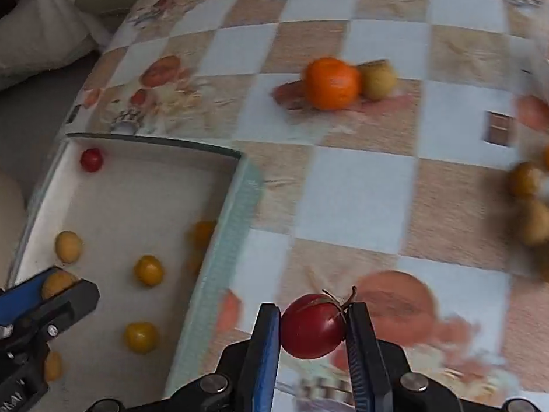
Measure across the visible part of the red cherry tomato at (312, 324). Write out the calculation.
Physical size ≈ 2.3 cm
Edges: (312, 293), (312, 359)
Size in the image = 359 − 293 = 66 px
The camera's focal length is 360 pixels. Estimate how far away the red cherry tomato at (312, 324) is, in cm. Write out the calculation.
Depth = focal length × physical size / size in the image = 360 × 2.3 / 66 = 12.5 cm
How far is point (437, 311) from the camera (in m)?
0.182
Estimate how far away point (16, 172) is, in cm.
127.9
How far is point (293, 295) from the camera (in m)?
0.206
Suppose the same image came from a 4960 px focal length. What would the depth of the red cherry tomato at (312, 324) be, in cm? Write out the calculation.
Depth = focal length × physical size / size in the image = 4960 × 2.3 / 66 = 172.8 cm
